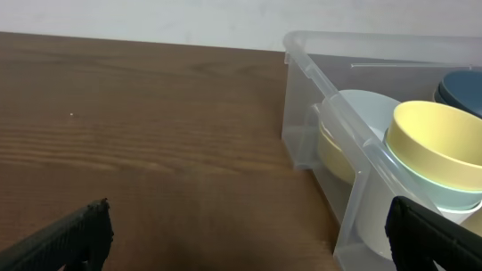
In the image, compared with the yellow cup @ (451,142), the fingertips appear lower.
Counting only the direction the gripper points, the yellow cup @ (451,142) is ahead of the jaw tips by 0.12 m.
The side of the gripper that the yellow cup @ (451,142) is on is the right.
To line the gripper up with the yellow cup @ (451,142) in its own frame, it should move 0.16 m to the right and 0.05 m down.
